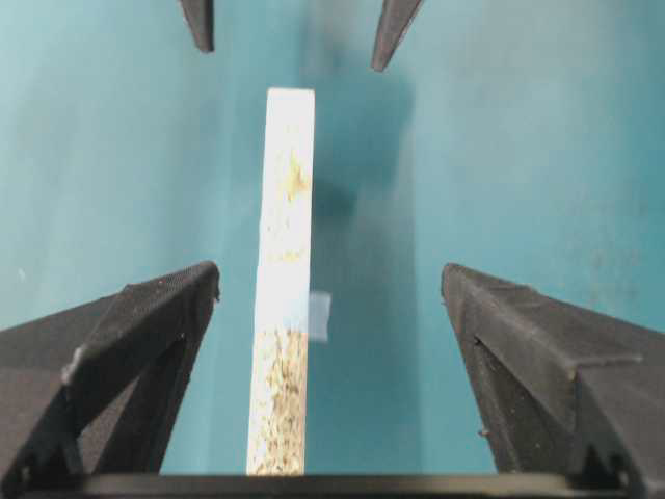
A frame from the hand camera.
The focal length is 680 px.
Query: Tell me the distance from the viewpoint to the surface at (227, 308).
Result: 26.0 cm.
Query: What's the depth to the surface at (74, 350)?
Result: 9.5 cm.
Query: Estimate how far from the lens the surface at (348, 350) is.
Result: 25.4 cm.
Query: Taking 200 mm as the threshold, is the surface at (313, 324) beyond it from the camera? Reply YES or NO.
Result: YES.
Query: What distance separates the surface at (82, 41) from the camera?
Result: 30.8 cm.
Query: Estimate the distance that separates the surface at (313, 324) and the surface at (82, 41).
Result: 17.2 cm.
